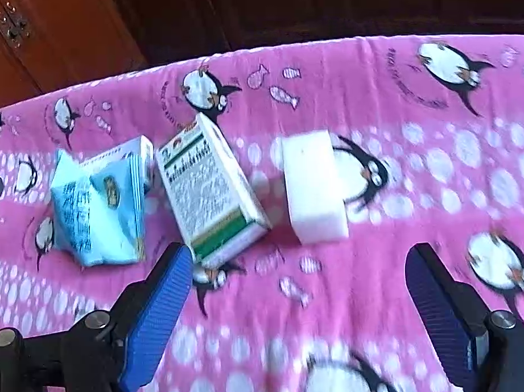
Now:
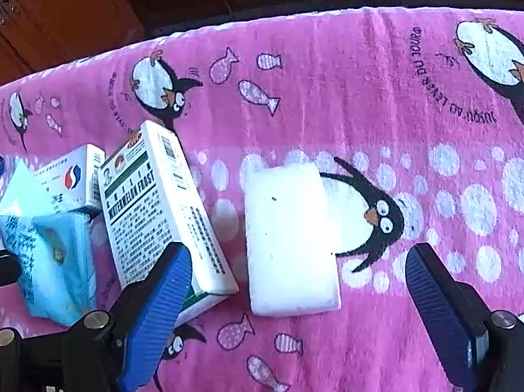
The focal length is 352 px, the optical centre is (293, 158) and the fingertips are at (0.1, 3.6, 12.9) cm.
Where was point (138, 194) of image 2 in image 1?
[196, 162]
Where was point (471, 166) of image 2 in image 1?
[433, 136]
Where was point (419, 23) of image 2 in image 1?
[393, 46]
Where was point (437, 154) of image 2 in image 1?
[408, 129]
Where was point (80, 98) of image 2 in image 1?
[133, 101]
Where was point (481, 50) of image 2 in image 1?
[436, 61]
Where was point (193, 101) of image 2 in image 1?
[234, 101]
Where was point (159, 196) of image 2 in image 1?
[215, 161]
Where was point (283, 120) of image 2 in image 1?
[302, 113]
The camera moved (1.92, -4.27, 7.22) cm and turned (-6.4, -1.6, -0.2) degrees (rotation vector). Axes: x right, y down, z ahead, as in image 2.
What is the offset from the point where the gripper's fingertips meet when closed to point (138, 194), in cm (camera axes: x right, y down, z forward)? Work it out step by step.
In image 1: (196, 162)
Lens distortion: large, but it mostly cancels out here
Without the rotation = (196, 162) rotated by (6.4, 1.6, 0.2) degrees = (206, 122)
Shift in y = 122 - 194 = -72 px
Pixels from centre = 122 - 158 = -36 px
Depth = (focal length * move down - pixels from centre * move ahead) / shift = (352 * (-4.27) - (-36) * 7.22) / (-72) = (-1503.04 - (-259.92)) / (-72) = -1243.12 / (-72) = 17.3 cm
Right of the camera ~ -8.1 cm
Down from the camera ~ 1.9 cm
From the fingertips = (right, down, depth) - fingertips = (-8.1, 1.9, 17.3) - (0.1, 3.6, 12.9) = (-8.2, -1.7, 4.4) cm
Between the fingers? no
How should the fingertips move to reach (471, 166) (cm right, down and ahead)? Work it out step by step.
In image 1: (433, 136)
Lens distortion: large, but it mostly cancels out here
Without the rotation = (433, 136) rotated by (6.4, 1.6, 0.2) degrees = (447, 96)
Shift in y = 96 - 166 = -70 px
Pixels from centre = 96 - 158 = -62 px
Depth = (focal length * move down - pixels from centre * move ahead) / shift = (352 * (-4.27) - (-62) * 7.22) / (-70) = (-1503.04 - (-447.64)) / (-70) = -1055.4 / (-70) = 15.1 cm
Right of the camera ~ 8.5 cm
Down from the camera ~ 0.4 cm
From the fingertips = (right, down, depth) - fingertips = (8.5, 0.4, 15.1) - (0.1, 3.6, 12.9) = (8.4, -3.2, 2.2) cm
Between the fingers? no
